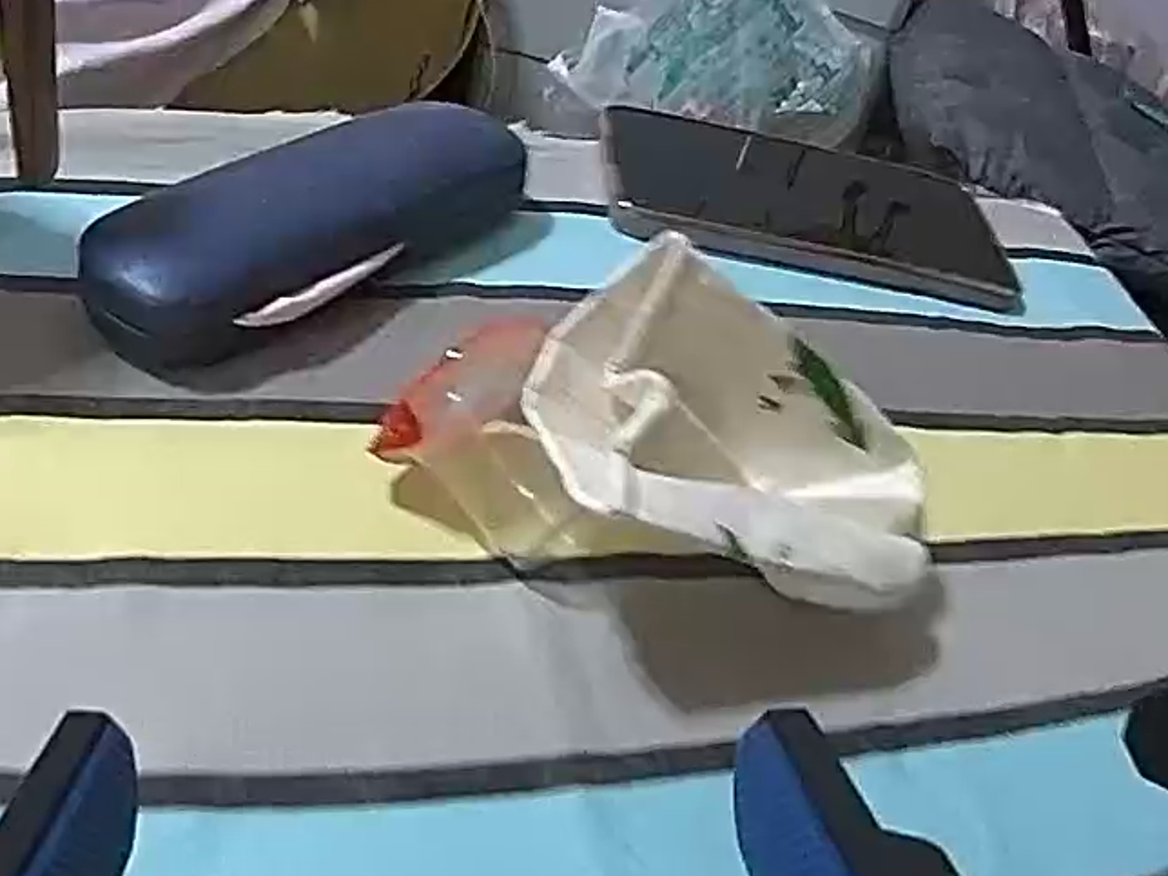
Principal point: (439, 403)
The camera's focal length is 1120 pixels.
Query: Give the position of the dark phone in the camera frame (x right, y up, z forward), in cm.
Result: [13.7, 8.2, 37.7]
